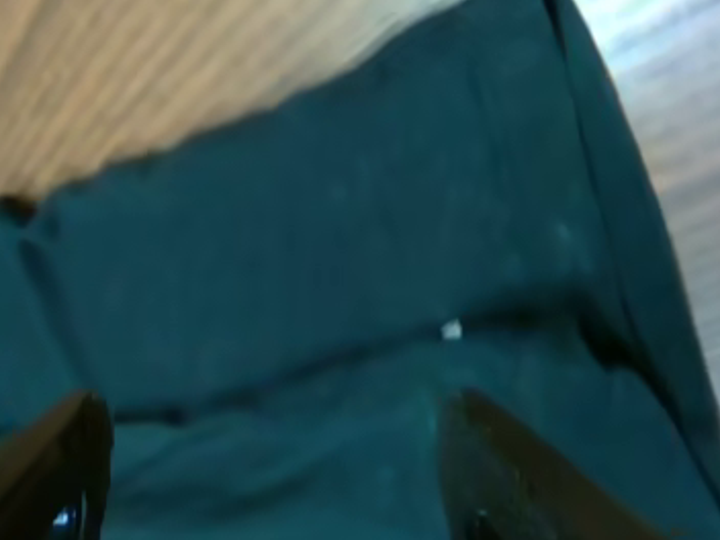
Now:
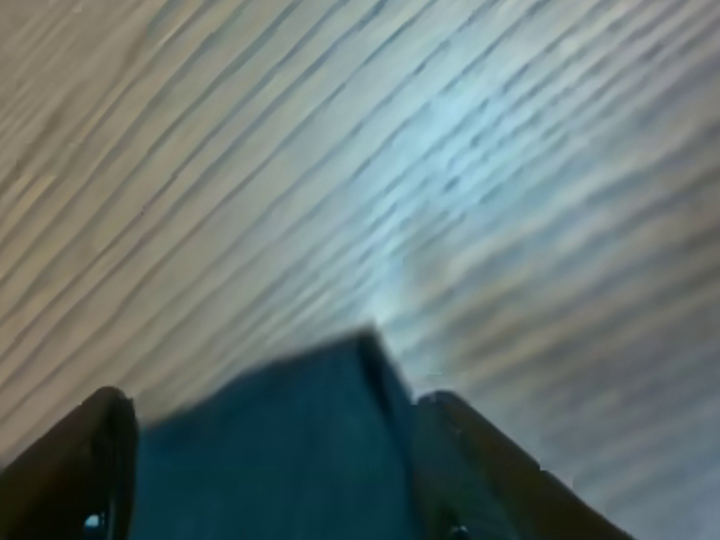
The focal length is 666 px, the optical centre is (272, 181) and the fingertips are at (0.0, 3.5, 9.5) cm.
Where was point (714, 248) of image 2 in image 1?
out of view
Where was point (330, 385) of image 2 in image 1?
[502, 21]
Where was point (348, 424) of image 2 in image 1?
[522, 56]
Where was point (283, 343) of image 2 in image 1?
out of view
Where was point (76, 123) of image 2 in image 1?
out of view
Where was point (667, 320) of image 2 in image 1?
out of view
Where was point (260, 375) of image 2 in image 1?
[424, 24]
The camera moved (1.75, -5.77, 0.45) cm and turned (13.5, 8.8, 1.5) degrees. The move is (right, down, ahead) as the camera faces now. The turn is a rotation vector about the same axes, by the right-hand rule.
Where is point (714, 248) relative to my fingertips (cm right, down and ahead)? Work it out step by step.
Same point in image 1: out of view, so can't triangulate
Depth by eye ≈ 15.7 cm
Right of the camera ≈ 10.6 cm
Down from the camera ≈ 1.6 cm
Offset = (right, down, depth) − fingertips = (10.6, 1.6, 15.7) − (0.0, 3.5, 9.5) = (10.6, -1.9, 6.2) cm
Would closing now pinch that exact spot? no
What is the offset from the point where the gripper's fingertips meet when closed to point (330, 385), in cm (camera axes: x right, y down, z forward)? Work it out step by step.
Same point in image 1: (502, 21)
Lens distortion: small
With the camera's turn undone = (502, 21) rotated by (-13.5, -8.8, -1.5) degrees = (385, 180)
Shift in y = 180 − 385 = -205 px
Pixels from centre = 180 − 181 = -1 px
Depth = (focal length × move down − pixels from centre × move ahead) ÷ shift = (666 × (-5.77) − (-1) × 0.45) ÷ (-205) = (-3842.82 − (-0.45)) ÷ (-205) = -3842.37 ÷ (-205) = 18.7 cm
Right of the camera = (x − centre x) × depth ÷ focal length = (330 − 272) × 18.7 ÷ 666 = 1.6 cm
Down from the camera = (y − centre y) × depth ÷ focal length = (385 − 181) × 18.7 ÷ 666 = 5.7 cm
Offset = (right, down, depth) − fingertips = (1.6, 5.7, 18.7) − (0.0, 3.5, 9.5) = (1.6, 2.2, 9.2) cm
Would closing now pinch that exact spot? no
